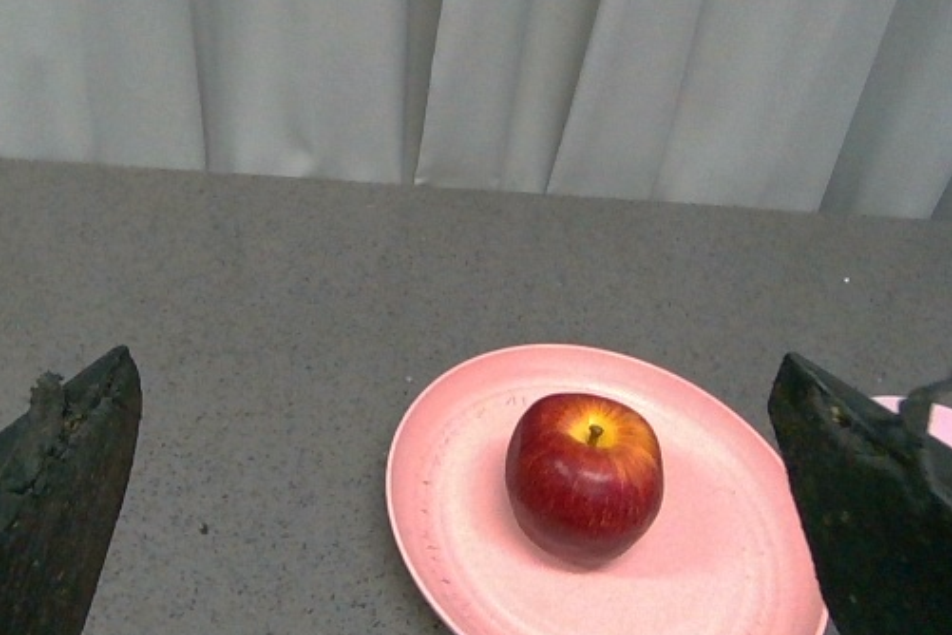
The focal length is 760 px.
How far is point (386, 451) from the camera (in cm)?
45.7
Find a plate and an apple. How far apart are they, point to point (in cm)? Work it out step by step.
Plate: pixel (715, 597), depth ≈ 37.7 cm
Apple: pixel (584, 459), depth ≈ 36.2 cm
Gap in the image plane ≈ 10.3 cm
Depth gap = 37.7 - 36.2 = 1.5 cm
Total distance = sqrt(gap in the image plane^2 + depth gap^2) = sqrt(10.3^2 + 1.5^2) = 10.4 cm
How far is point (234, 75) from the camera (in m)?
0.69
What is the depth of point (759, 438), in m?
0.44
